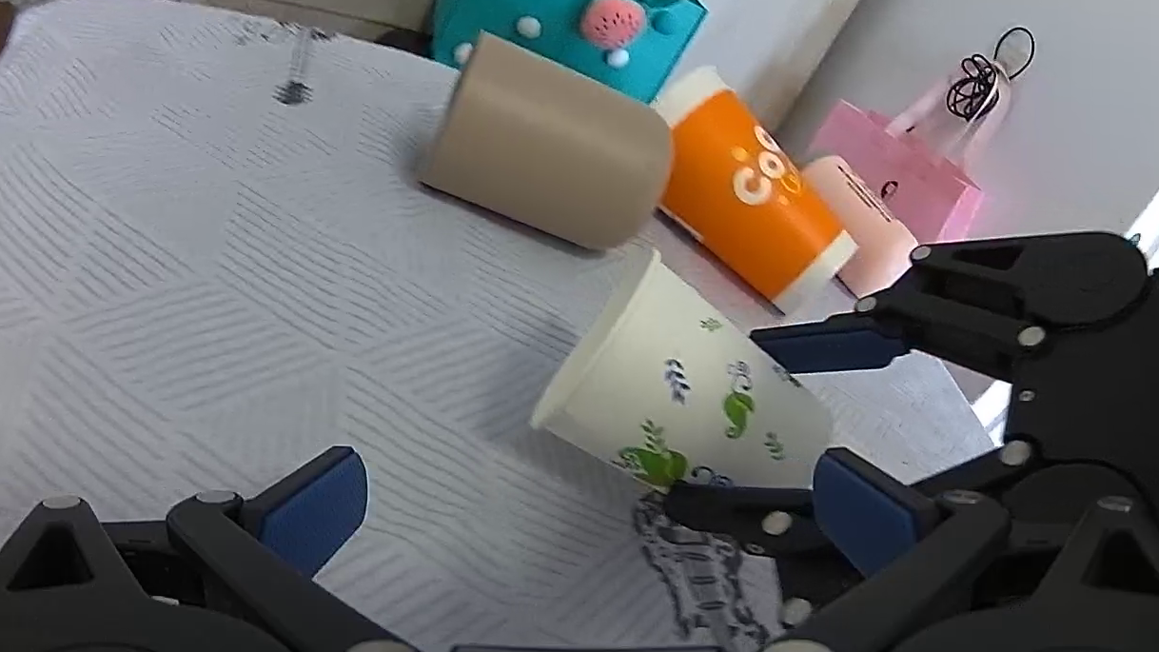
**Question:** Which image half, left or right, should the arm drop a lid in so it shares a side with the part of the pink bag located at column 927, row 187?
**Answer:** right

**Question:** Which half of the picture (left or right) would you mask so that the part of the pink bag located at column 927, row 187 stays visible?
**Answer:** left

